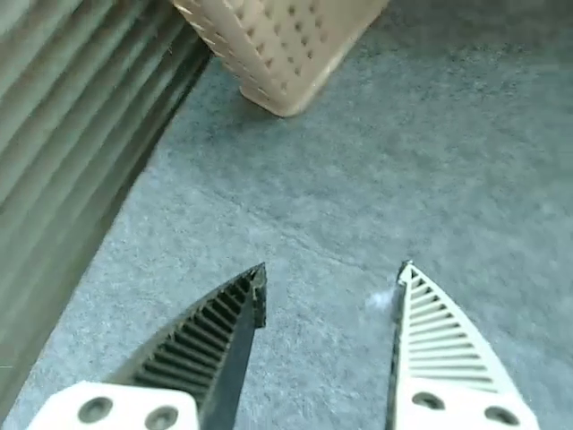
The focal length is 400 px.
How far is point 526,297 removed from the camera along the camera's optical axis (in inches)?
9.21

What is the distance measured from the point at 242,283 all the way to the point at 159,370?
0.137 ft

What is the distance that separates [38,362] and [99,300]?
0.08m

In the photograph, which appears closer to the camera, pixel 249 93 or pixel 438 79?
pixel 438 79

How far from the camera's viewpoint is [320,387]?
25.9 centimetres

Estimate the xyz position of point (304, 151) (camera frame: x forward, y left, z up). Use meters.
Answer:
(0.304, -0.014, 0.047)

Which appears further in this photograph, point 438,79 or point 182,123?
point 182,123

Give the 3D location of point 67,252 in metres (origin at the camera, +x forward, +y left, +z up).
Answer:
(0.346, 0.187, -0.032)

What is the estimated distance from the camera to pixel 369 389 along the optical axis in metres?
0.25

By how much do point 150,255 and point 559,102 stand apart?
307mm

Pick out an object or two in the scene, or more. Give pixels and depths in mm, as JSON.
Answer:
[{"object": "tan perforated basket", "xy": [286, 40], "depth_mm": 259}]

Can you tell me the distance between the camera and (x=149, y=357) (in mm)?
87

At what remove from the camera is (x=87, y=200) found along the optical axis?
34.5 centimetres

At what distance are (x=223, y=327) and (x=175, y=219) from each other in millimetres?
237

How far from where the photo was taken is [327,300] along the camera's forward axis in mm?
271

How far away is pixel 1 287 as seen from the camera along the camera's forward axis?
32.1 centimetres

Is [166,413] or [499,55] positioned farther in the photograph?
[499,55]

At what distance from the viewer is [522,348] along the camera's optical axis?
22.9cm
